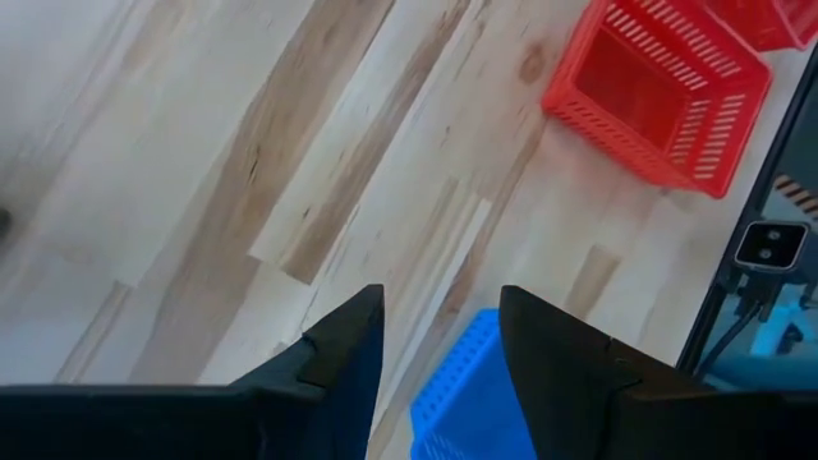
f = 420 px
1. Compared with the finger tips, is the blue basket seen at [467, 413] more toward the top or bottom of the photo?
Bottom.
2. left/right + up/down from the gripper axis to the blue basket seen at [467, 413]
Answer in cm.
3.0 centimetres right; 17.5 centimetres down.
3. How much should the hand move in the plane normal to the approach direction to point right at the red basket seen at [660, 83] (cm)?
20.1 centimetres right; 5.6 centimetres up.
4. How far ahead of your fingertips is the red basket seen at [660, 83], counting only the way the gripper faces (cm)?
27.8 centimetres.
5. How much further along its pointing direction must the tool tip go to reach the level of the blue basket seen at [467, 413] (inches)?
5.8 inches.
